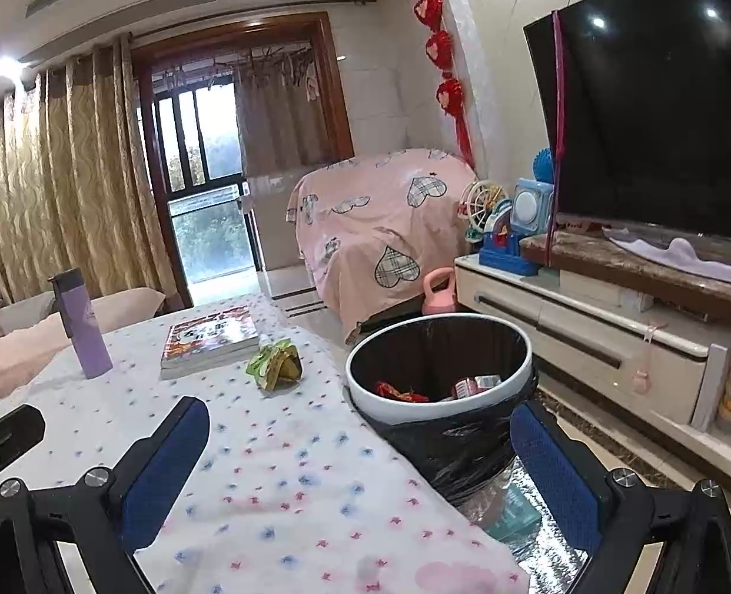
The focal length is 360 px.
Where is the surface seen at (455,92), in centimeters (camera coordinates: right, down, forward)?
(43.8, -98.2, 151.4)

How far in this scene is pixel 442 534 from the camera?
19.5 cm

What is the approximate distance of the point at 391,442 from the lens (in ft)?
0.983

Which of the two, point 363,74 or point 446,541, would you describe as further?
point 363,74

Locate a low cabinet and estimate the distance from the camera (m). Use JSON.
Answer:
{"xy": [615, 339], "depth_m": 0.763}

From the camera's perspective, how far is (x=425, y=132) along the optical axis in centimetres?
221.2

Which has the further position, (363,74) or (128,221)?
(363,74)

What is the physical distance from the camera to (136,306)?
67.25 inches

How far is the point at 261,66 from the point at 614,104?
300.1 cm

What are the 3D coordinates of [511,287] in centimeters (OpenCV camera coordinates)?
(51.0, -3.2, 119.5)

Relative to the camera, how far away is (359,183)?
2.006 metres

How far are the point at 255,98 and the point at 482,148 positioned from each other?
8.834 ft

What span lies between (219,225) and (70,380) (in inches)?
134.24

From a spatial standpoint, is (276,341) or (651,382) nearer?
(276,341)

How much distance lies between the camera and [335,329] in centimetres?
188.1

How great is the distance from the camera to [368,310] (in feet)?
5.312

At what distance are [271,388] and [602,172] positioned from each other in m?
1.086

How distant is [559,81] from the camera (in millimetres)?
825
